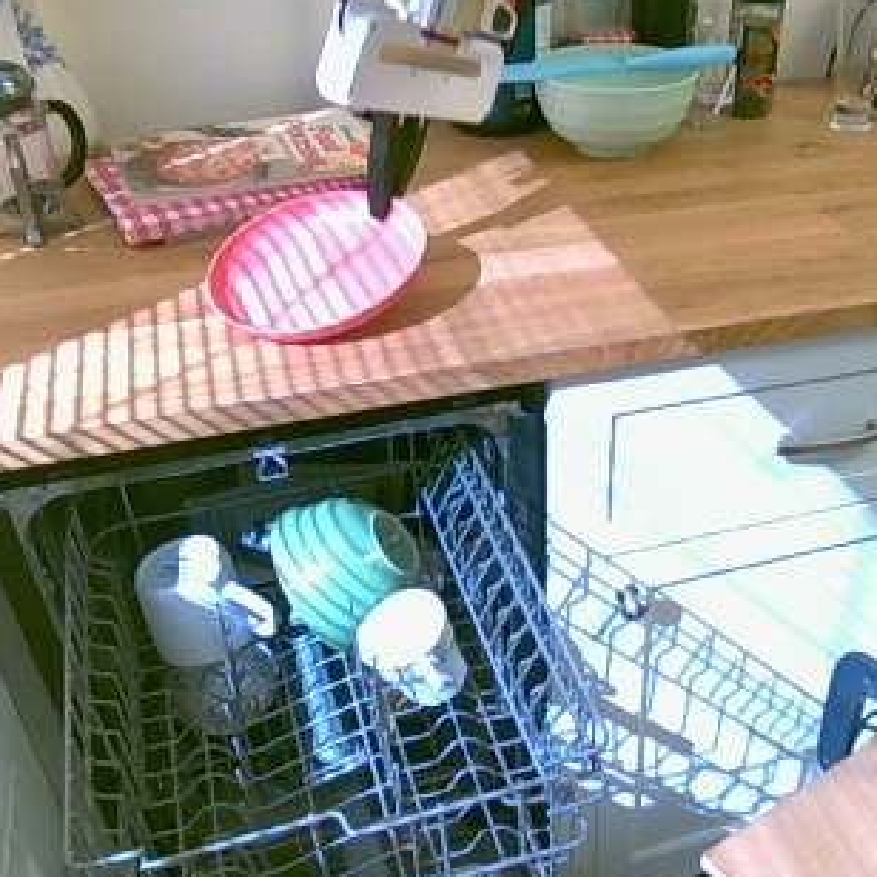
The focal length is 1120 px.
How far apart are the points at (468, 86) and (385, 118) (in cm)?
9.0
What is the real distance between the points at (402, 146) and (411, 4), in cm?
12.0
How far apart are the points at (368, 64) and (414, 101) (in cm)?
6.8
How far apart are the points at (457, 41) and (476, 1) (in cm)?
3.7
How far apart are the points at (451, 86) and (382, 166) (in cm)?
9.2
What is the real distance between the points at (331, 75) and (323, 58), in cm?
1.7
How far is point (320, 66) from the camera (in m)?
0.90
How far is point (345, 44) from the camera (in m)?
0.88
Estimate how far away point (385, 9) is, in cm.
89.9
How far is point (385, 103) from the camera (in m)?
0.94
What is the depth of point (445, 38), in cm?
93.6
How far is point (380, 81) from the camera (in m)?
0.92
